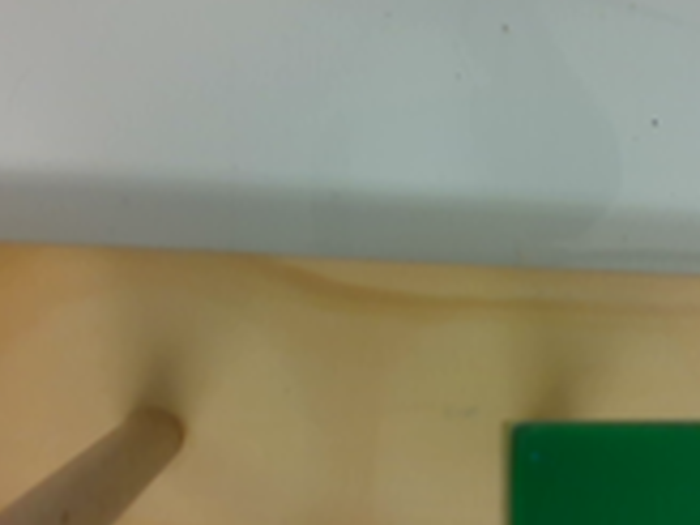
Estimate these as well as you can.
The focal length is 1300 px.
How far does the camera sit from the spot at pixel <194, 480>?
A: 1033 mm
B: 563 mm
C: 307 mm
C
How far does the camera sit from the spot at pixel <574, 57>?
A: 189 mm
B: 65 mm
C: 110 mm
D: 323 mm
D
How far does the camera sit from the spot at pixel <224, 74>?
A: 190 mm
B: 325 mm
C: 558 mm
B
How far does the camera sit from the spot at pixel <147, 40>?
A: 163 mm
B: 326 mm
B
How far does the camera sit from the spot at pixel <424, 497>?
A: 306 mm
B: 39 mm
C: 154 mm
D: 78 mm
A
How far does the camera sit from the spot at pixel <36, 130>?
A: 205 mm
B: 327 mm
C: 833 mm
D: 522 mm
B
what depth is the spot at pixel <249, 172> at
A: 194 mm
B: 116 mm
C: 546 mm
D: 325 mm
D
